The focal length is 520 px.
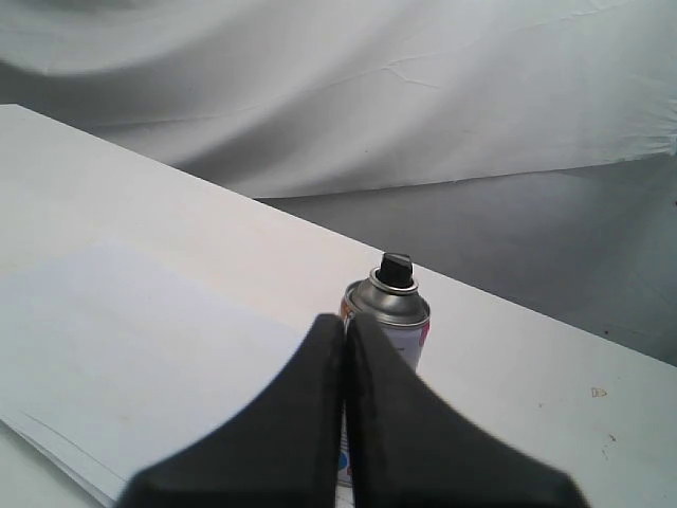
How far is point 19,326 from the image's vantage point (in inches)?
17.86

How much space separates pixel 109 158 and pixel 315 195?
39.1 cm

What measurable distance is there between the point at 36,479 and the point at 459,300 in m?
0.487

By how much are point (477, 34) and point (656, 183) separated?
36.6 centimetres

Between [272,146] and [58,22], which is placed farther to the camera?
[58,22]

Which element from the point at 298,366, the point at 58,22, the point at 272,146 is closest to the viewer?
the point at 298,366

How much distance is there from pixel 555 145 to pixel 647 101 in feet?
0.458

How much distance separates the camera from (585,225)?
87.3 cm

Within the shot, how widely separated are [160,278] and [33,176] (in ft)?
1.121

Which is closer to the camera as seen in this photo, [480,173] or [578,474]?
[578,474]

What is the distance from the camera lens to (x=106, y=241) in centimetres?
62.3

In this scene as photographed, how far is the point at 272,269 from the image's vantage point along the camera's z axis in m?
0.640

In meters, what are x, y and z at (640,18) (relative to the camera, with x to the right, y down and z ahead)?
(0.433, -0.307, 0.752)

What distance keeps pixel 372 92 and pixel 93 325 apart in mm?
660

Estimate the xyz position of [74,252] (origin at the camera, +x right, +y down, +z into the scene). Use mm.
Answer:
(-293, 21, 586)

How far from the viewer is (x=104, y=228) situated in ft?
2.144

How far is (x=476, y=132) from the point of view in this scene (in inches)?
35.57

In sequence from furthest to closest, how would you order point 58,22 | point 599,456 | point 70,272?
1. point 58,22
2. point 70,272
3. point 599,456

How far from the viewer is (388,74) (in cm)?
94.2

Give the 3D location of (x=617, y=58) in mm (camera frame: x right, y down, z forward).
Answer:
(413, -258, 778)

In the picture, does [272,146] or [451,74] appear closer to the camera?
[451,74]

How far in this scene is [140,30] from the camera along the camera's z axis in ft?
3.793

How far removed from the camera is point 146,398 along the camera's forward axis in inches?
15.91
